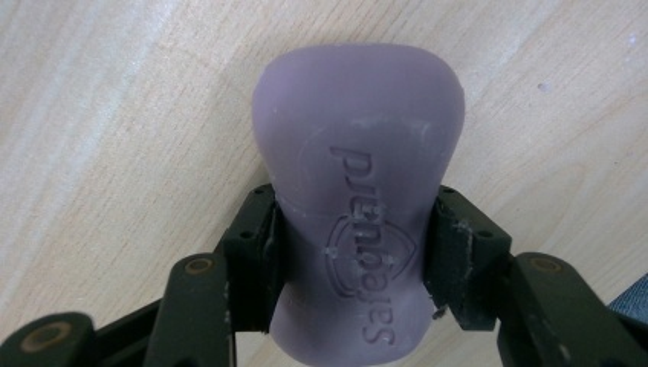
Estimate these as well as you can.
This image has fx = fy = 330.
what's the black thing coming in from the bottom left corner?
it's one of the gripper's fingers.
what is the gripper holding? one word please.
soap
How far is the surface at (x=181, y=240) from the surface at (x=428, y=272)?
It comes to 0.079 meters.
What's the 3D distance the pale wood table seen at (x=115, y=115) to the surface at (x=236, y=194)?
Roughly 0.041 meters in a straight line.
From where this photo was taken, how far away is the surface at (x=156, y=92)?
That's 0.094 meters.
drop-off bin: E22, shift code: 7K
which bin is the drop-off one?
the drop-off bin is E22.
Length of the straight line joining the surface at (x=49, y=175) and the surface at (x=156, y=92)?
About 0.042 meters, straight-line.
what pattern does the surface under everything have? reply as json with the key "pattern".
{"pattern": "wood grain"}
